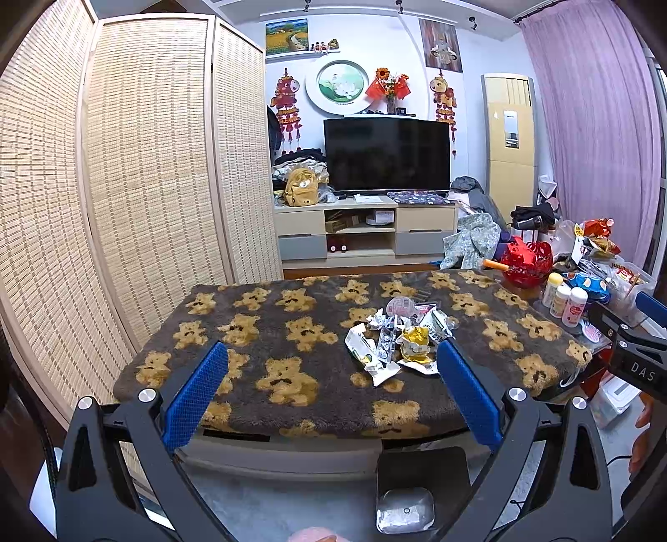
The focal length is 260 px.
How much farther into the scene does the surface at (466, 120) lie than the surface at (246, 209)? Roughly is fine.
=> 3 ft, approximately.
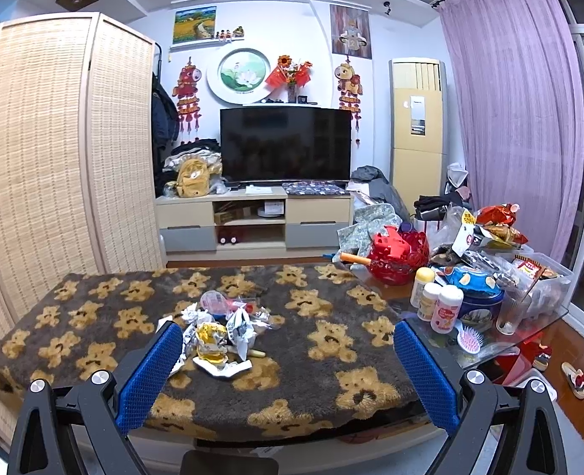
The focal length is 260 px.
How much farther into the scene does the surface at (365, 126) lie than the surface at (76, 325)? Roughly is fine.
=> 6 ft, approximately.
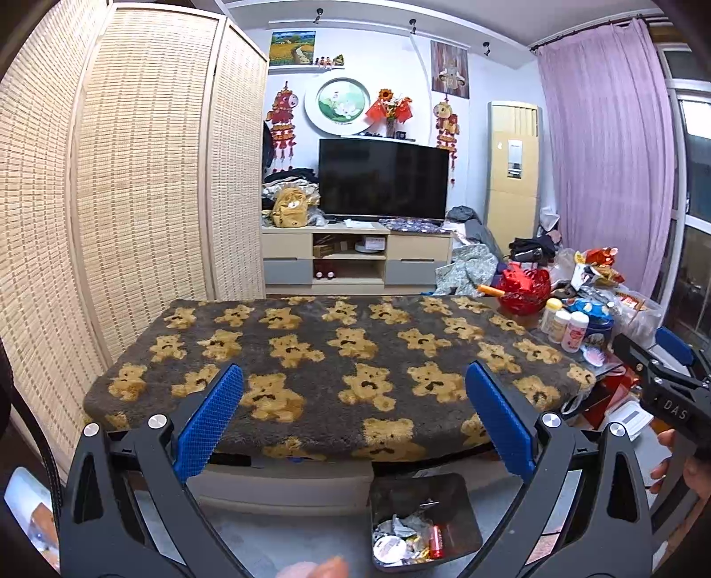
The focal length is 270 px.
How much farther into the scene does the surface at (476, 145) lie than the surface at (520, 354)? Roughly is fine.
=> 5 ft, approximately.
